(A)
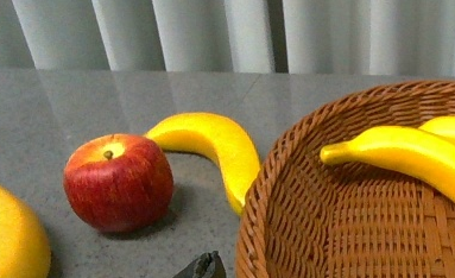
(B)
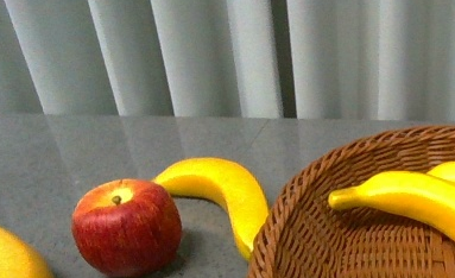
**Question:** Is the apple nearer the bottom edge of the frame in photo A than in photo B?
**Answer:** no

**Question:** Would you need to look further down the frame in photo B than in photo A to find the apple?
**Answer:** yes

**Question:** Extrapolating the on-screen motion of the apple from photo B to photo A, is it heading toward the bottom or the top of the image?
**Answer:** the top

